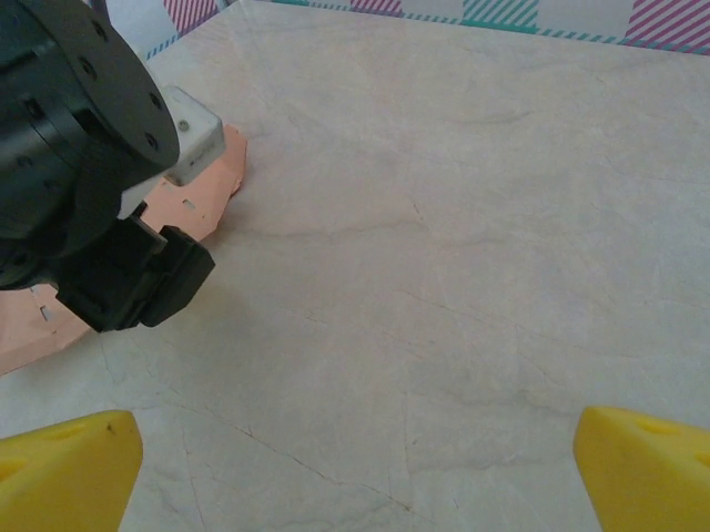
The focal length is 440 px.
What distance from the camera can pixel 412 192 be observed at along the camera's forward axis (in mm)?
341

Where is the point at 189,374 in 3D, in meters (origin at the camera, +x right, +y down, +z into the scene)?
(-0.106, 0.070, 0.286)

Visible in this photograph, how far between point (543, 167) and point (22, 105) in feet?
1.03

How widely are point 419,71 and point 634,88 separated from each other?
19.1cm

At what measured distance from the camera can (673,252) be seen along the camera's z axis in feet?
0.85

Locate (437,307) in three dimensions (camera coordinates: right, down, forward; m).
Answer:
(0.055, 0.025, 0.274)

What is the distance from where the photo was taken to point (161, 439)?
0.26m

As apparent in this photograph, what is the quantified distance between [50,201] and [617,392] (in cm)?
25.9

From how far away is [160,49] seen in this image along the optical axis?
66.8cm

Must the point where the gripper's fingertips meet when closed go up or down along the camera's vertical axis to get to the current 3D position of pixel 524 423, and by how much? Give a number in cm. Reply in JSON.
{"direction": "down", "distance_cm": 4.5}

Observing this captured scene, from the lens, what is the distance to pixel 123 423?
0.09 meters

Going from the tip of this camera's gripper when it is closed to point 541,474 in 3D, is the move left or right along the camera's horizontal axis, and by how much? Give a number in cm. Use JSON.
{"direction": "right", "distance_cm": 9.0}

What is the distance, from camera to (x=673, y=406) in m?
0.21

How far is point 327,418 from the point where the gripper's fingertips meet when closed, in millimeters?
163

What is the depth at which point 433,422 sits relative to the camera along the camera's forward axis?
9.14 inches

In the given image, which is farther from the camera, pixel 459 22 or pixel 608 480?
pixel 459 22

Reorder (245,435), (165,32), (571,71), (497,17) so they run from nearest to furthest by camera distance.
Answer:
(245,435)
(571,71)
(497,17)
(165,32)

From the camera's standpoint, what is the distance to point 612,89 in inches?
14.13

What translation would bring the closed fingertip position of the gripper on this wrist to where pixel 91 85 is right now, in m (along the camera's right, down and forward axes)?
(-0.075, -0.087, 0.031)

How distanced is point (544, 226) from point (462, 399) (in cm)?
13.4

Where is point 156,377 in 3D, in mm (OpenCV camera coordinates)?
(-129, 74, 290)

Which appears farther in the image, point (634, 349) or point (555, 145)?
point (555, 145)

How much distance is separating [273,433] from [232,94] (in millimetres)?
400

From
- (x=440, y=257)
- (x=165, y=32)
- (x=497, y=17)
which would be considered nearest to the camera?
(x=440, y=257)

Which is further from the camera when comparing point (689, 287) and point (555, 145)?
point (555, 145)

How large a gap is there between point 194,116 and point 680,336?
0.930ft

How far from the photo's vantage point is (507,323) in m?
0.26
